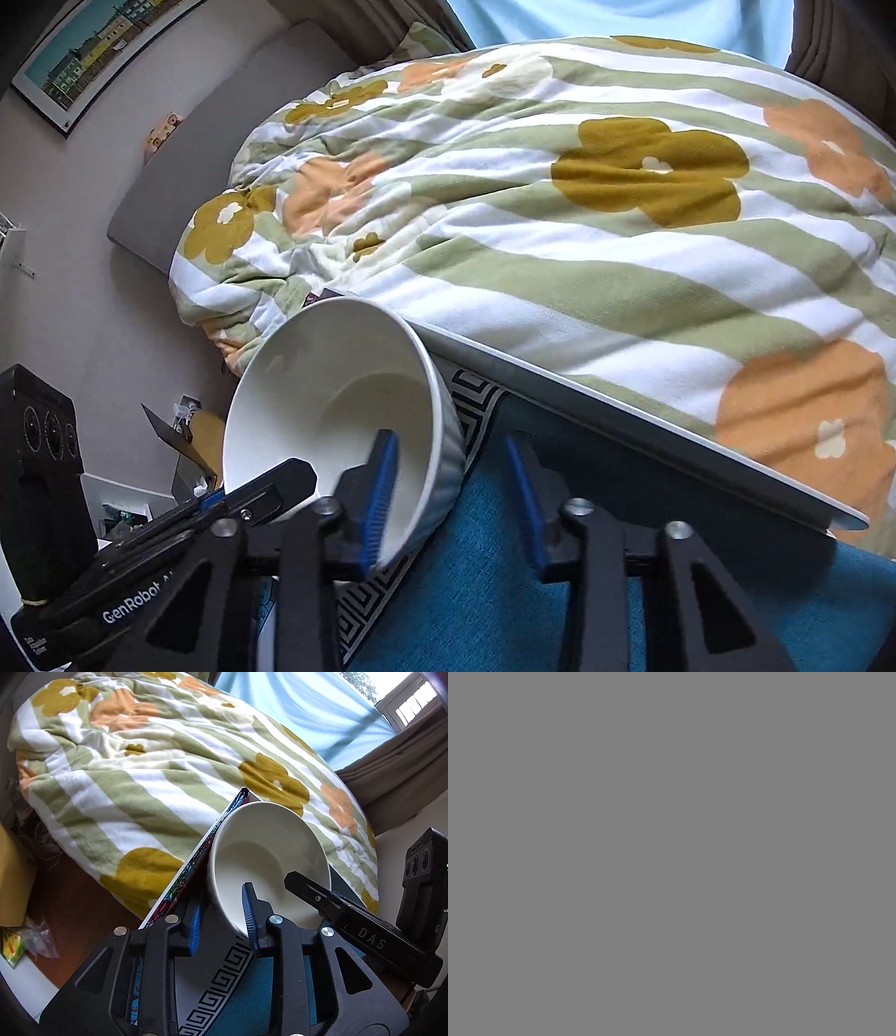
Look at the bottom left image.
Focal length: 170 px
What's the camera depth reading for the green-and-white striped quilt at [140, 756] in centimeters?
40.9
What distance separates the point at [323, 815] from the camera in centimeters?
67.0
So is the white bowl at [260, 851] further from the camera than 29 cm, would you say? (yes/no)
no
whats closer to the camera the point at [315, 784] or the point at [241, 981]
point at [241, 981]
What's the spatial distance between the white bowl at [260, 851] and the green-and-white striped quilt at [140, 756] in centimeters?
45.0
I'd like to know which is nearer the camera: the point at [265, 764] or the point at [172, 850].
point at [172, 850]
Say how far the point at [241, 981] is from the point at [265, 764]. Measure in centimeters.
65.7
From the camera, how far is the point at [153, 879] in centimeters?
34.7
